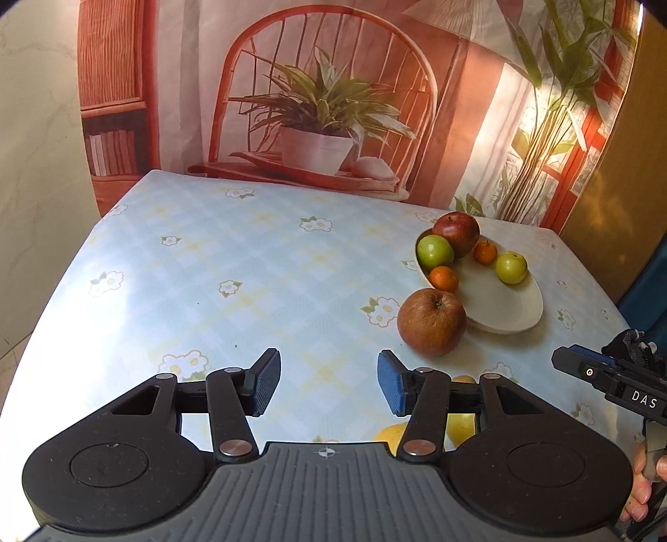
**the camera and the spot at pixel (187, 34) more than 0.16 meters apart?**
Yes

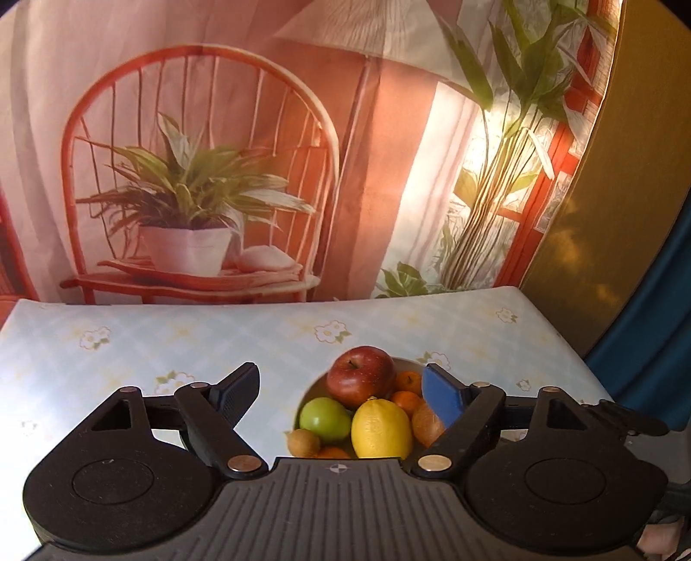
**the camera and the spot at pixel (318, 183) more than 0.3 meters apart?**
Yes

